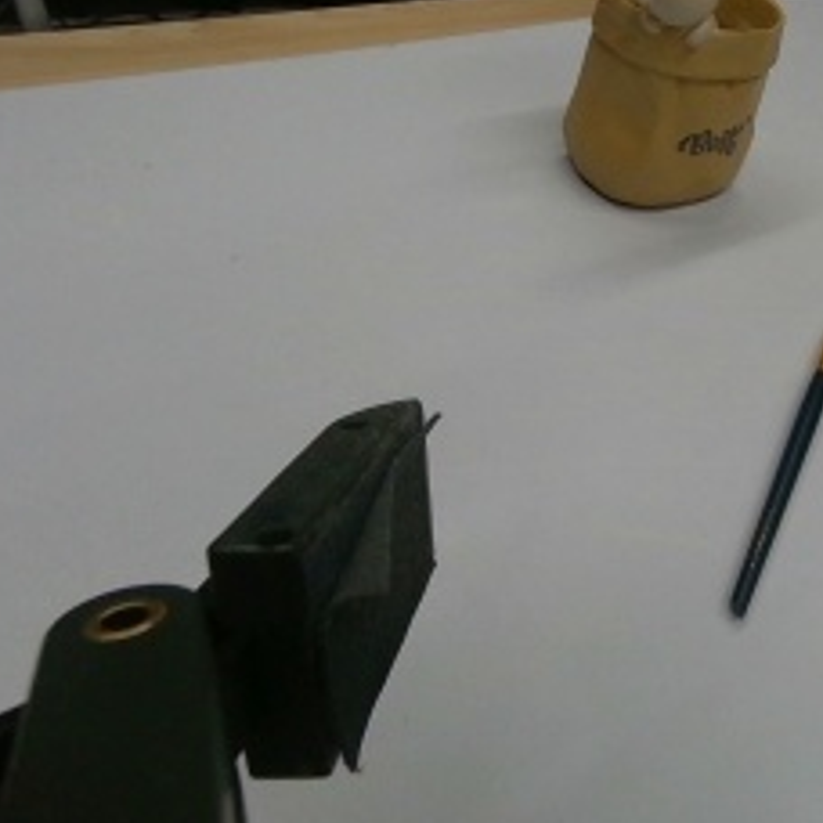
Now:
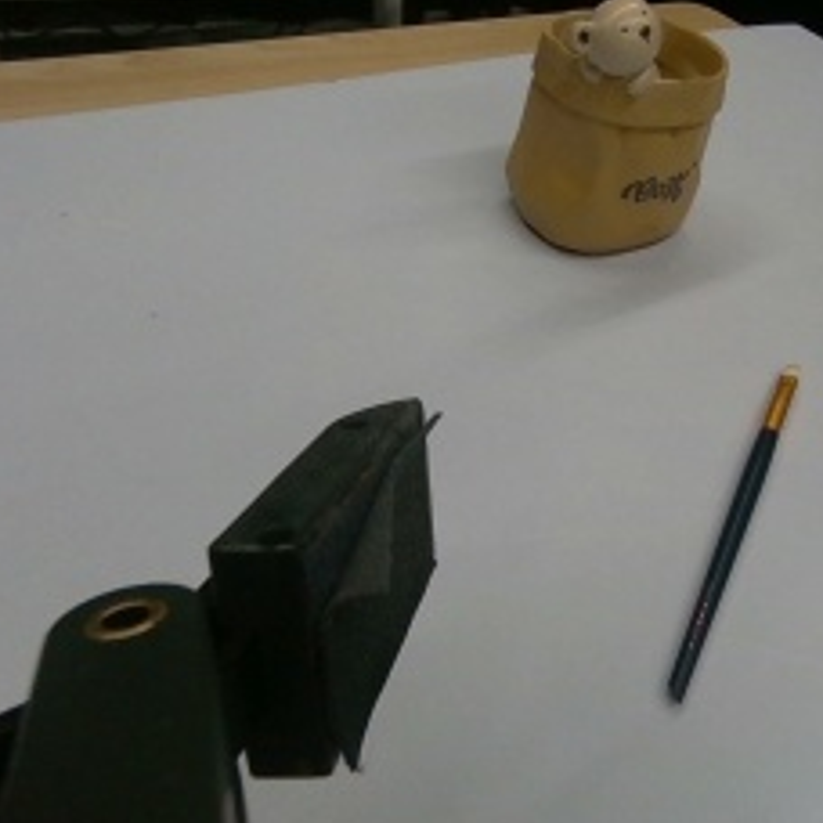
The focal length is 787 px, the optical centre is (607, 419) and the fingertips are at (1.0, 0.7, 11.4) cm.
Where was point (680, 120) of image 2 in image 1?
[736, 73]
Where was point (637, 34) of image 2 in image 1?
out of view
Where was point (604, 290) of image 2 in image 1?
[658, 243]
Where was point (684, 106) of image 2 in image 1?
[740, 58]
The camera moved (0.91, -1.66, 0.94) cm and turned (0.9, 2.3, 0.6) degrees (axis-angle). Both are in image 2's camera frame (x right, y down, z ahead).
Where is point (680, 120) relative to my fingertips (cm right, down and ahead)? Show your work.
In image 1: (736, 73)
Lens distortion: small
Without the rotation = (736, 73) rotated by (-0.9, -2.3, -0.6) degrees = (699, 88)
Disparity in y = 88 - 120 = -32 px
Pixels from centre = 88 - 419 = -331 px
Depth = (focal length · move down - pixels from centre · move ahead) / disparity = (787 · (-1.66) - (-331) · 0.94) / (-32) = (-1306.42 - (-311.14)) / (-32) = -995.28 / (-32) = 31.1 cm
Right of the camera = (x - centre x) · depth / focal length = (680 - 607) · 31.1 / 787 = 2.9 cm
Down from the camera = (y - centre y) · depth / focal length = (120 - 419) · 31.1 / 787 = -11.8 cm
Offset = (right, down, depth) - fingertips = (2.9, -11.8, 31.1) - (1.0, 0.7, 11.4) = (1.9, -12.5, 19.7) cm
Would closing now pinch that exact spot? no
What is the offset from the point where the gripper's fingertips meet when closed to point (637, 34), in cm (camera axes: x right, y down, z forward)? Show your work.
In image 1: out of view, so can't triangulate
Depth ≈ 27.1 cm
Right of the camera = (x - centre x) · depth / focal length = (637 - 607) · 27.1 / 787 = 1.0 cm
Down from the camera = (y - centre y) · depth / focal length = (34 - 419) · 27.1 / 787 = -13.3 cm
Offset = (right, down, depth) - fingertips = (1.0, -13.3, 27.1) - (1.0, 0.7, 11.4) = (0.0, -14.0, 15.7) cm
Would closing now pinch that exact spot? no
